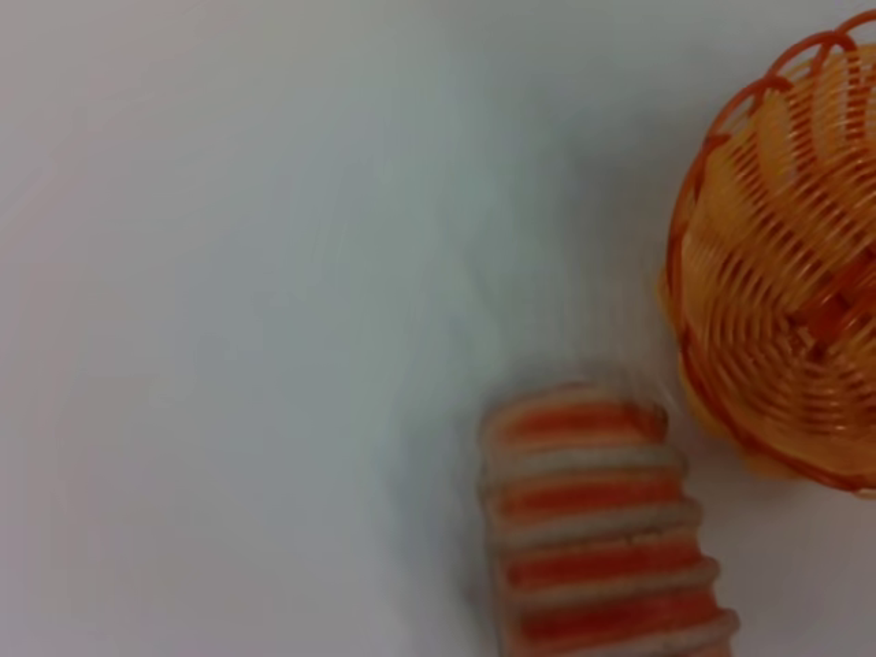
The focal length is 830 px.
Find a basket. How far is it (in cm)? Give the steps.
Pixel: (784, 310)
Endpoints: (767, 71), (767, 474)
Size in pixels = 474 − 71 = 403 px
Real size ≈ 11.9 cm
Distance = focal length × real size ÷ size in pixels = 830 × 11.9 ÷ 403 = 24.5 cm
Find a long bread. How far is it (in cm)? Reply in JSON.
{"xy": [596, 526], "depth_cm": 20.7}
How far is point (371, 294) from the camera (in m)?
0.26
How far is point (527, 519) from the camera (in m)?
0.21
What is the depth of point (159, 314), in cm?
25.0
